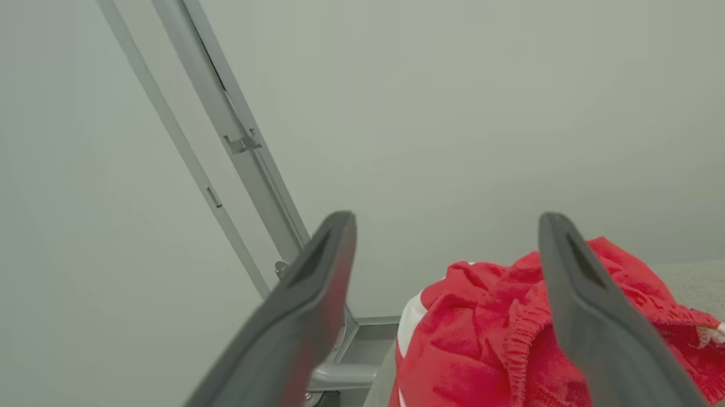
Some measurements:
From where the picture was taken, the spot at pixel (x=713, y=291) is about 33 cm away.
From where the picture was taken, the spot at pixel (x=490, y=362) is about 24 cm away.
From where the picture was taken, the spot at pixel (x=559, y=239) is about 9 cm away.
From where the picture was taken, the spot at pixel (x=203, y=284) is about 70 cm away.
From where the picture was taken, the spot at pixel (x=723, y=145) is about 54 cm away.
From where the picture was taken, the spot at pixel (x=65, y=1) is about 56 cm away.
